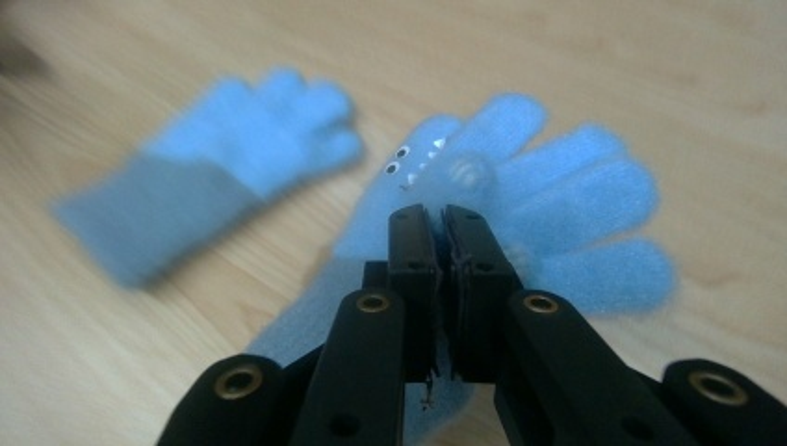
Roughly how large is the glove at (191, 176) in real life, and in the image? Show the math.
Actual size ~ 13.0 cm
Endpoints: (82, 242), (339, 89)
Size in pixels = sqrt((339 - 82)**2 + (242 - 89)**2) = 299 px
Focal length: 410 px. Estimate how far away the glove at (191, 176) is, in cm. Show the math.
Distance from the camera = focal length * actual size / size in pixels = 410 * 13.0 / 299 = 17.8 cm
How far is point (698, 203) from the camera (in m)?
0.178
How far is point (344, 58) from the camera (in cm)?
22.6
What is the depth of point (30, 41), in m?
0.240
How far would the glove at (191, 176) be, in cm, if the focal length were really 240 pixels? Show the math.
Distance from the camera = focal length * actual size / size in pixels = 240 * 13.0 / 299 = 10.4 cm
